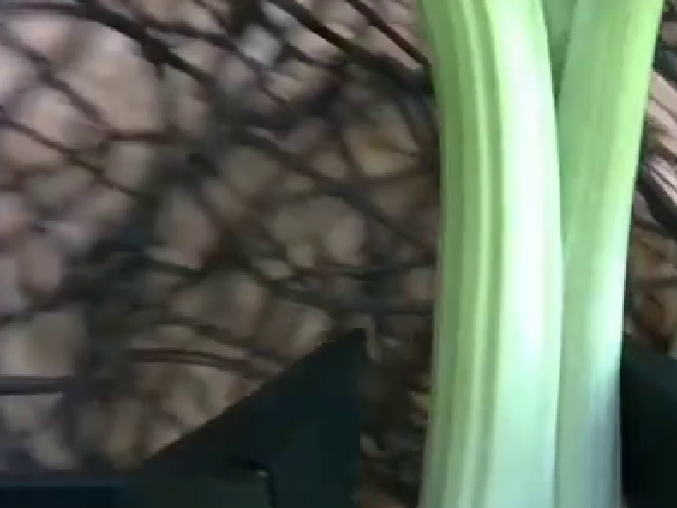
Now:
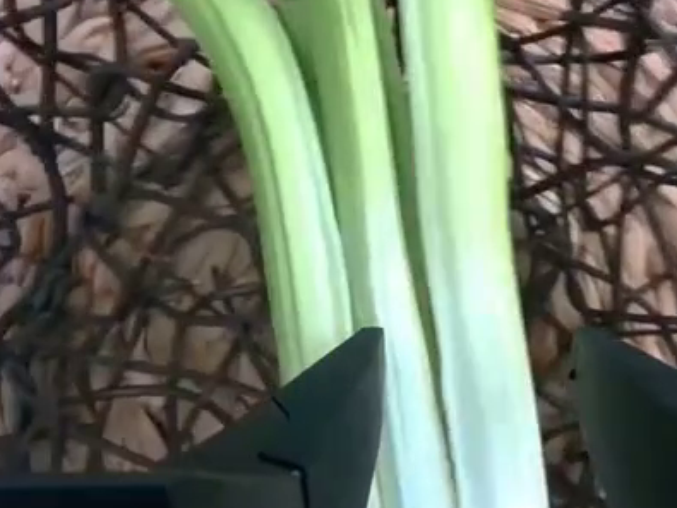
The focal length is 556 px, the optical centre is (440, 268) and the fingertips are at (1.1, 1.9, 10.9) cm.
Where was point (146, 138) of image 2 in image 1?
[271, 79]
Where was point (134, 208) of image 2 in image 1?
[241, 155]
